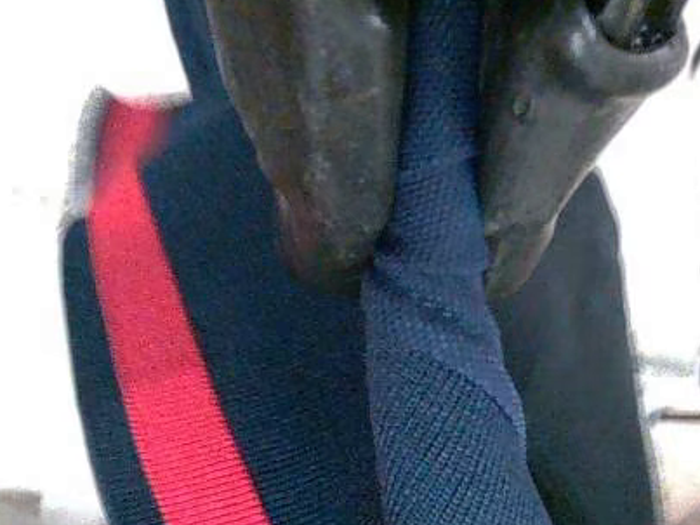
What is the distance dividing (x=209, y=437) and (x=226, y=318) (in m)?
0.018

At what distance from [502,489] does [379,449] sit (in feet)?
0.050

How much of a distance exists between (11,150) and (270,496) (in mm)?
818

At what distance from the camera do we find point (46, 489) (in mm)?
1125

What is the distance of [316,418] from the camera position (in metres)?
0.091

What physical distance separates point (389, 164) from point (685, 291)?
1.031 metres

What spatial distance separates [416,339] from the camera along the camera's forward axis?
0.244 ft

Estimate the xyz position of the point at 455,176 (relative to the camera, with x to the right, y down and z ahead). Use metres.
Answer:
(0.011, -0.009, 0.071)

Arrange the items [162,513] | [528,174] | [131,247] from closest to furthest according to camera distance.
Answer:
[528,174], [162,513], [131,247]

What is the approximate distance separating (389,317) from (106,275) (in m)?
0.055

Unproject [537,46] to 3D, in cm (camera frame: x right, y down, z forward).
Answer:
(1.6, -1.8, 5.9)

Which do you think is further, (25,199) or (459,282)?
(25,199)

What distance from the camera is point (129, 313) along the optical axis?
10.6 cm

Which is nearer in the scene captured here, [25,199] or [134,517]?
[134,517]

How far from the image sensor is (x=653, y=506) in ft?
0.392

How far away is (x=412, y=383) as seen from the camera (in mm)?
75

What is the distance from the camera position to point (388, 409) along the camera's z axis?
7.8cm

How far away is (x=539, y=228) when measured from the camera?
0.246 ft

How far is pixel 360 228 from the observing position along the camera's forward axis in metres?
0.076

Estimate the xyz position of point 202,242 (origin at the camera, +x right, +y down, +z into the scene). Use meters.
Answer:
(-0.023, -0.003, 0.111)

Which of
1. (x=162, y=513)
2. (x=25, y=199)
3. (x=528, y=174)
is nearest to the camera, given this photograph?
(x=528, y=174)
